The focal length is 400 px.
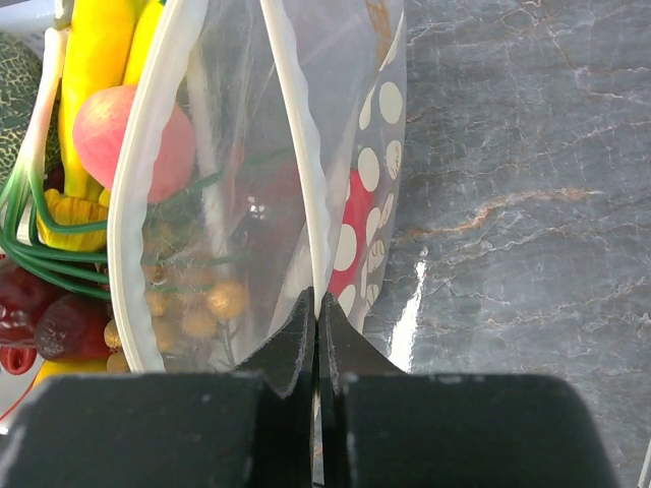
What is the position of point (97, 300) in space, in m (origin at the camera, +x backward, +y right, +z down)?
(-0.300, -0.172, 0.042)

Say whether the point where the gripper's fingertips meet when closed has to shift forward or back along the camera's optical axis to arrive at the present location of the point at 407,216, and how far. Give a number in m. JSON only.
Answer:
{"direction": "forward", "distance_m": 0.220}

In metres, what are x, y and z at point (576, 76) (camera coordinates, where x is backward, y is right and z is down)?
(-0.330, 0.212, -0.141)

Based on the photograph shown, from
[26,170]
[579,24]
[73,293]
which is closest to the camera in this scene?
[26,170]

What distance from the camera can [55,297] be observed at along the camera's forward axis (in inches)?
12.13

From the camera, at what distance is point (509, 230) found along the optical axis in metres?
0.35

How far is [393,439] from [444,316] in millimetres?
361

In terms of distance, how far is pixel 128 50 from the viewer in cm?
25.9

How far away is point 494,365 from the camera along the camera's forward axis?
14.45 inches

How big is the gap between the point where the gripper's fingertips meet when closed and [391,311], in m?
0.24

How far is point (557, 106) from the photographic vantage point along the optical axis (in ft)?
1.10

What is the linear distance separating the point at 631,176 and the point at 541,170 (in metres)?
0.07

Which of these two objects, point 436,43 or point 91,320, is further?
point 436,43

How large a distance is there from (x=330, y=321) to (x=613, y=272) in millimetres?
339

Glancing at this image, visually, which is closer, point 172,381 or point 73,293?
point 172,381

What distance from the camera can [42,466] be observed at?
0.097ft

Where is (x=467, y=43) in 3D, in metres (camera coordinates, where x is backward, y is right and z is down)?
(-0.343, 0.125, -0.176)

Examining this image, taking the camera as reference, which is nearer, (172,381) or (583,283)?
(172,381)

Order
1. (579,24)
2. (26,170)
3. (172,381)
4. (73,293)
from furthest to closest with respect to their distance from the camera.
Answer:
(579,24) → (73,293) → (26,170) → (172,381)

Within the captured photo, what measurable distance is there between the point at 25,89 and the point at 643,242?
49.6cm

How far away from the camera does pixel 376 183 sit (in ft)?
0.58

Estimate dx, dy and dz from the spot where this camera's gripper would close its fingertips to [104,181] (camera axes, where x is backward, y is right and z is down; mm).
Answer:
(-109, -141, -62)

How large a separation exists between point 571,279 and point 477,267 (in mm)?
80

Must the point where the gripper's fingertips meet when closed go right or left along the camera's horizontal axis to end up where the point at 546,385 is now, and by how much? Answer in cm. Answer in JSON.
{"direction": "right", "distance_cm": 2.1}

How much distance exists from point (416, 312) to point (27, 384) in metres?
0.37

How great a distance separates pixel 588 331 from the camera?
34.9 cm

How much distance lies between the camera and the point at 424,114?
357mm
